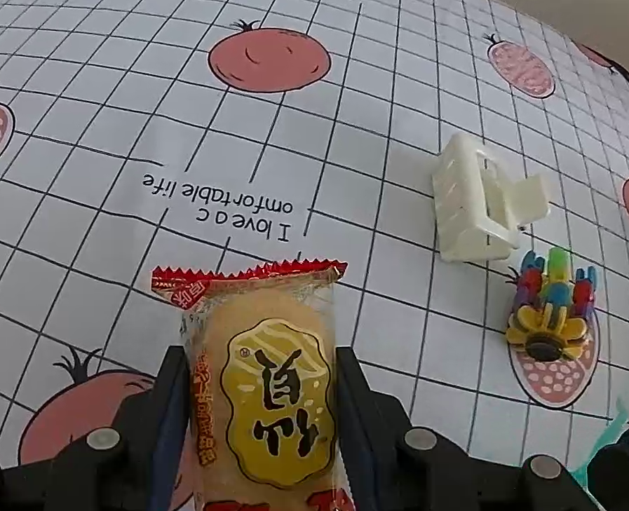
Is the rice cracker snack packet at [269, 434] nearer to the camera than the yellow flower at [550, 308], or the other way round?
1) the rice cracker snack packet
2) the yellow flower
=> 1
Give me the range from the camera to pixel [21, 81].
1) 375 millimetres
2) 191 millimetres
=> 2
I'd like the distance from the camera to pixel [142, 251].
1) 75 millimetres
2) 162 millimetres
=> 2
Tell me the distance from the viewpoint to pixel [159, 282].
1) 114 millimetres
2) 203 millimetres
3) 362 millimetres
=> 1
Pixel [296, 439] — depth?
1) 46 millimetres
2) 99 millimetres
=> 2
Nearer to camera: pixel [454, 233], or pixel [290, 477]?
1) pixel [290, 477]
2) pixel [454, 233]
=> 1
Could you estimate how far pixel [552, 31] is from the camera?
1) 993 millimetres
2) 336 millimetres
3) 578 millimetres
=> 2
